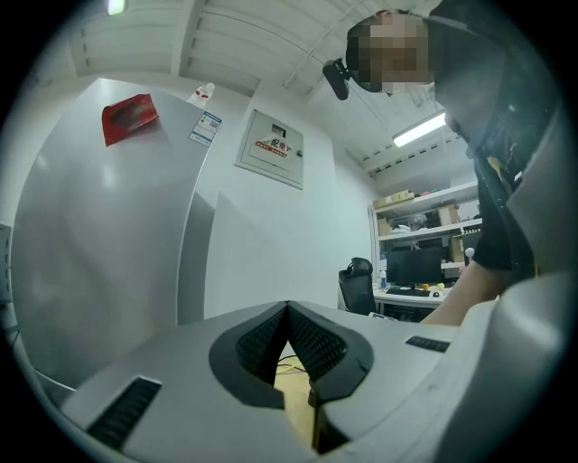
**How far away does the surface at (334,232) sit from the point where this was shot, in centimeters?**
105.4 centimeters

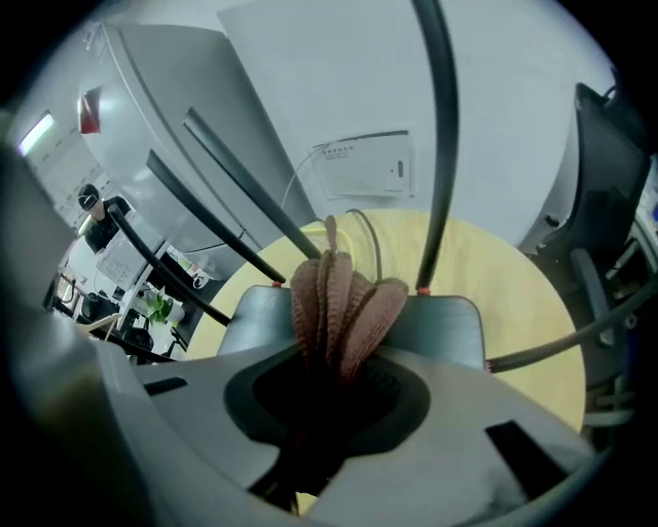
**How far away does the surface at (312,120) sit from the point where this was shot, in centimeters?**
36.5 centimeters

